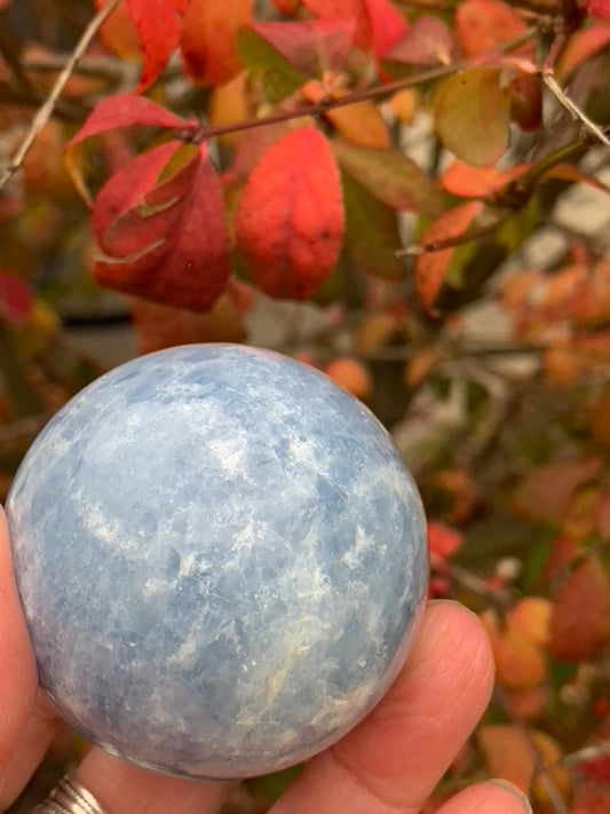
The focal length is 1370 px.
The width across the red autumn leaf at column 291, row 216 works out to 2cm.
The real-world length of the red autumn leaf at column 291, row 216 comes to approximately 3cm.
